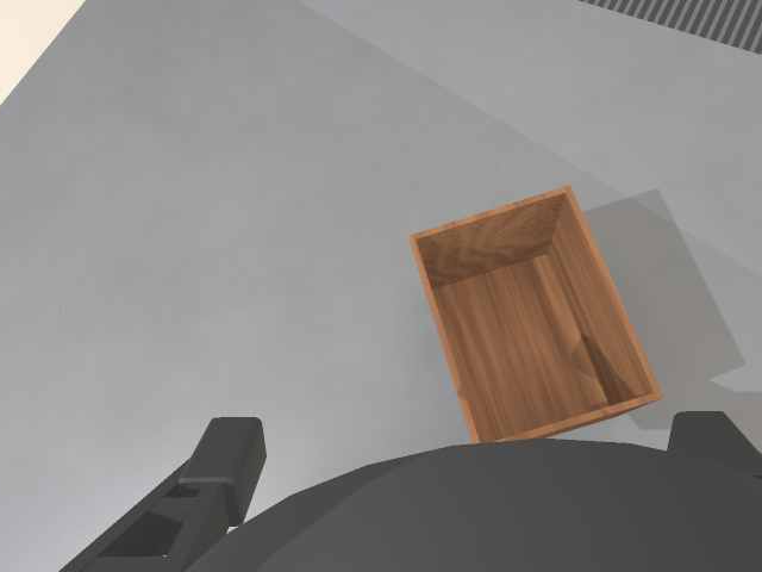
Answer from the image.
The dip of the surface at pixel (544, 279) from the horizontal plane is 0 deg.
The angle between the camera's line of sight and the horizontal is 69 deg.
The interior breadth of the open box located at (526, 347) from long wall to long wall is 2.1 inches.
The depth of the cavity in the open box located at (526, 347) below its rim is 2.2 inches.
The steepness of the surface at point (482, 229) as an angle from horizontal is 90 deg.
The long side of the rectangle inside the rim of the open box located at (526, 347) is 2.7 inches.
